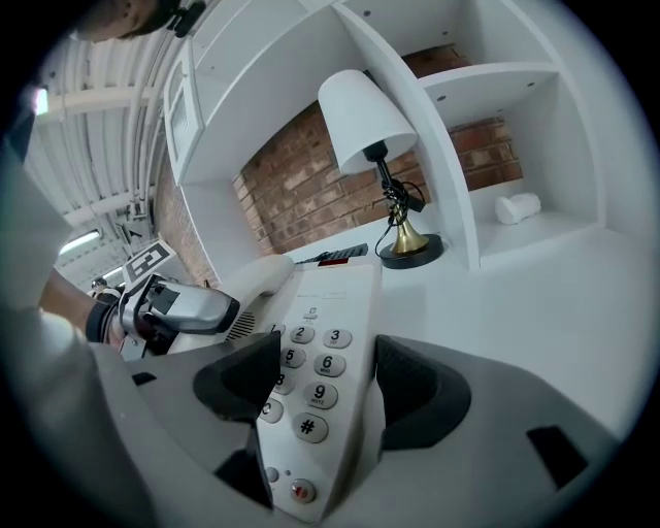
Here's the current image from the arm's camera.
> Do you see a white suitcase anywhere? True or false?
false
> Find the telephone and give the pixel.
330,361
> At what distance from the camera does pixel 433,303 appear?
16.9 cm
> Judging from the image, how far is pixel 275,361 from pixel 466,323?
17.5 cm
